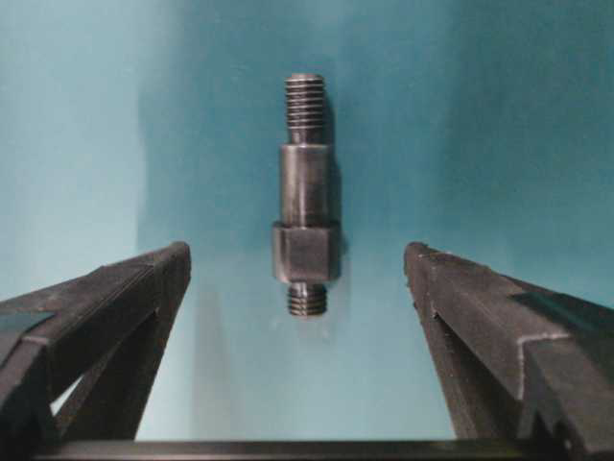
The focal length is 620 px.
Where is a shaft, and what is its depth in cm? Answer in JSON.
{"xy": [304, 192], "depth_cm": 14.4}
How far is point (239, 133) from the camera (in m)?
0.150
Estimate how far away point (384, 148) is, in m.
0.152
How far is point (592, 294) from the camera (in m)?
0.165
